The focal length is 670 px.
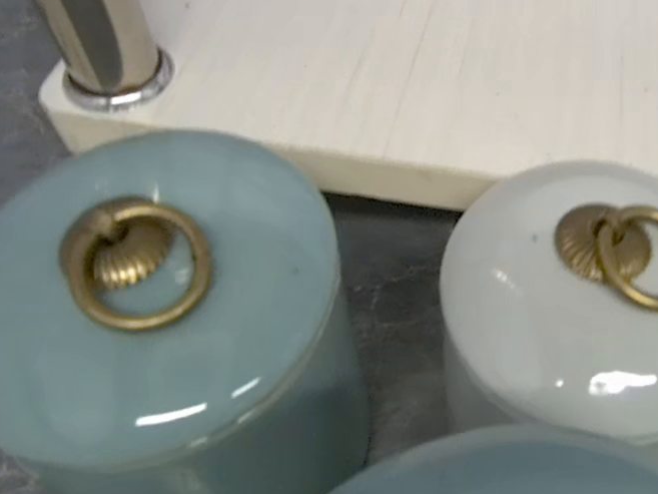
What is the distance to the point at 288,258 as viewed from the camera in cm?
15.0

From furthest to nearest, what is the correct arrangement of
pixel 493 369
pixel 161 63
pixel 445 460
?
1. pixel 161 63
2. pixel 493 369
3. pixel 445 460

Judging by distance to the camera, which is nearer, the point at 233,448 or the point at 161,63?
the point at 233,448

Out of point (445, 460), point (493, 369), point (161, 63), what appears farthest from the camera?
point (161, 63)

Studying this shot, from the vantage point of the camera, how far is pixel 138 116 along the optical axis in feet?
0.726

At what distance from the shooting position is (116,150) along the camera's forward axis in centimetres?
17.4

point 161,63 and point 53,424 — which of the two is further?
point 161,63

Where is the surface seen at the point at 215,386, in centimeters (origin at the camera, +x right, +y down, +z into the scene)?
(-2.0, 2.5, 13.7)

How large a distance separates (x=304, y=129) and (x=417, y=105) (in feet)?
0.112

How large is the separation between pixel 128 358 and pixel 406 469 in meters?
0.079

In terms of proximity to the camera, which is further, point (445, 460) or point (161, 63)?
point (161, 63)

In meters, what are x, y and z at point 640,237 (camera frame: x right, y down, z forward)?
(0.069, -0.002, 0.139)

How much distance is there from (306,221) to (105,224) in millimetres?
39

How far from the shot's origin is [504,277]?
5.67 inches

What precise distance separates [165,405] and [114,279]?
1.05 inches

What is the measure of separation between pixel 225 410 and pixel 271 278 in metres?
0.027

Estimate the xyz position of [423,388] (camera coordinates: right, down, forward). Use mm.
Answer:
(32, 45, 223)

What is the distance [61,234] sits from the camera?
0.160m

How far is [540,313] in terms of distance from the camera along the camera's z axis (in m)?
0.137

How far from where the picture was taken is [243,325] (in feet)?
0.464

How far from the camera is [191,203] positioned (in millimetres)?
159

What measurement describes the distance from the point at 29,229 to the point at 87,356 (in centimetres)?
3.5

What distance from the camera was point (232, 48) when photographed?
0.236m
